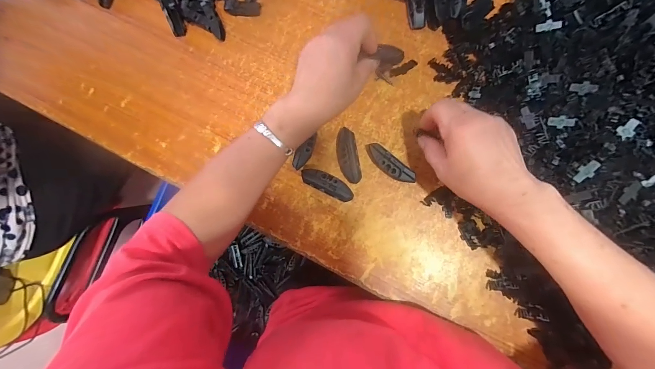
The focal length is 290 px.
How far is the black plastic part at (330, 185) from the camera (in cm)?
37.0
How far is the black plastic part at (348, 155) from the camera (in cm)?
37.2
